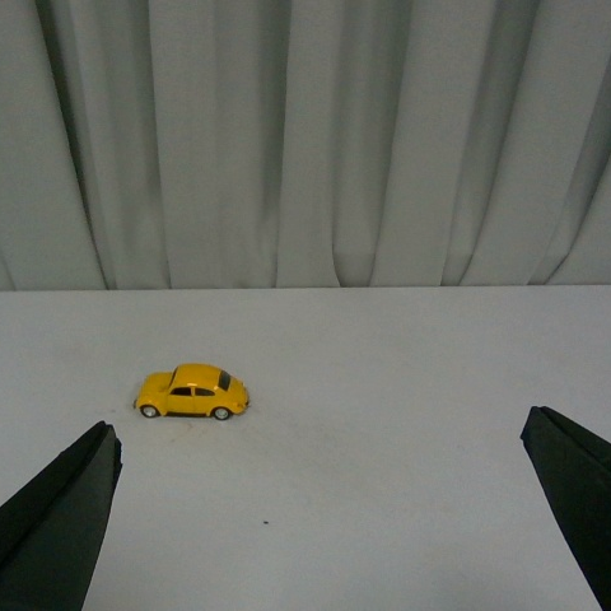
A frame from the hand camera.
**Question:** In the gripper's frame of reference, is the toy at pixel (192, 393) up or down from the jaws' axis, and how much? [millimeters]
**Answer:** down 226

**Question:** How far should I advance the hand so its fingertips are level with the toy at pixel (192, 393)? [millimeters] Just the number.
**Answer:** 286

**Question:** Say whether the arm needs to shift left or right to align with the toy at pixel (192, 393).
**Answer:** left

